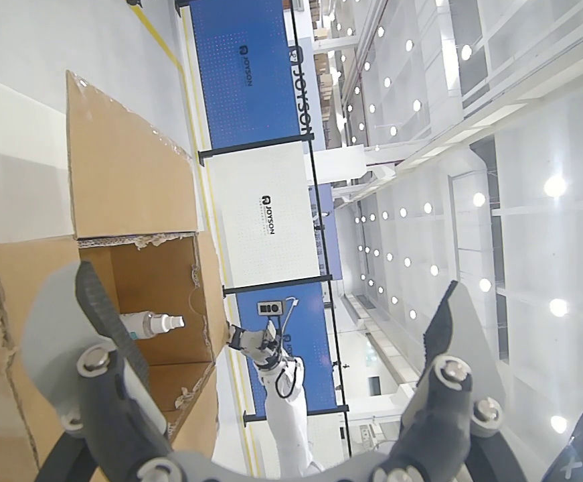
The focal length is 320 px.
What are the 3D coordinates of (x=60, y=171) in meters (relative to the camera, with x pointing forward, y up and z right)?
(0.444, 0.099, -0.326)

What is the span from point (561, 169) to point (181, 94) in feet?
13.862

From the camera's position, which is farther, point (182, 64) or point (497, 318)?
point (497, 318)

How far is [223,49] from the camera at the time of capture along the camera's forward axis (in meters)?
3.250

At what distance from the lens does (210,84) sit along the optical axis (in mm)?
3280

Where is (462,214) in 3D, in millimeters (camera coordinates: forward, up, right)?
(5173, 425, 2731)

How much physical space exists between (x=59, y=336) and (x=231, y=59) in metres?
3.682

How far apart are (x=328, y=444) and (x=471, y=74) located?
5.227 meters

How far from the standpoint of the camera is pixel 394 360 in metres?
6.108

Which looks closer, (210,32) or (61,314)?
(61,314)

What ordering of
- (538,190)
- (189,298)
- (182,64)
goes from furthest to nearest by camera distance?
1. (538,190)
2. (182,64)
3. (189,298)

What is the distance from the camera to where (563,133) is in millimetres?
3637

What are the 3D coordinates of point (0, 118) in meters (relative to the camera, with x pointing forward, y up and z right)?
(0.352, 0.142, -0.334)

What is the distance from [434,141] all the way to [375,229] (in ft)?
8.889

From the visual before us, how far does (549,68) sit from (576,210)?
1528 millimetres

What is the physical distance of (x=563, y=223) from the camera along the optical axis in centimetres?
369.4

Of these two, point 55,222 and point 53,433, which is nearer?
point 53,433

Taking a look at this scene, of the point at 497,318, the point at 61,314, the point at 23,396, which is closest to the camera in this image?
the point at 61,314

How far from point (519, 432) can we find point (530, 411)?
37.7cm

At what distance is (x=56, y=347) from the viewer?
78 millimetres

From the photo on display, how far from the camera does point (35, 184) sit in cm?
39.3

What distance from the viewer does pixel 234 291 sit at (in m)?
3.313

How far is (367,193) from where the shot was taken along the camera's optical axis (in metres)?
6.971
